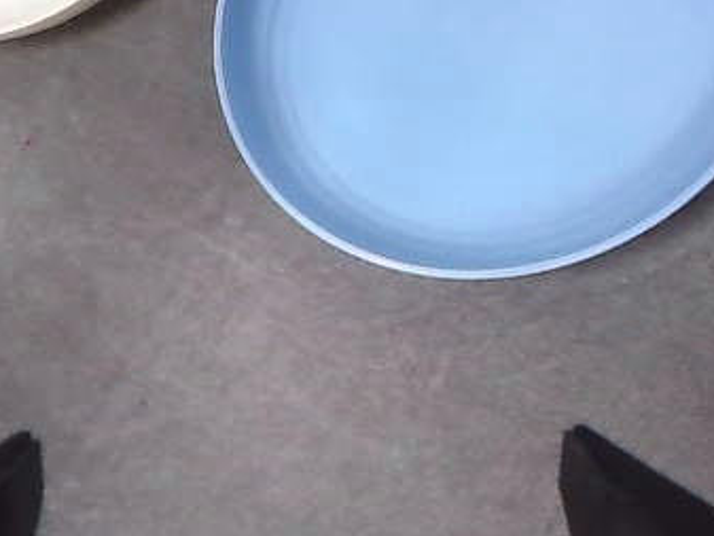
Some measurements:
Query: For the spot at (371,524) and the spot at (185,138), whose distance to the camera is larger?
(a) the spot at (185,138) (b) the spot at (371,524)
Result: (a) the spot at (185,138)
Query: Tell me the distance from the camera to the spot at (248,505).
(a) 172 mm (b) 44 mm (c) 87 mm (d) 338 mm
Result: (d) 338 mm
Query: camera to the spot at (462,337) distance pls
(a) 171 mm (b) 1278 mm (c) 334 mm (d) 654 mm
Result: (c) 334 mm
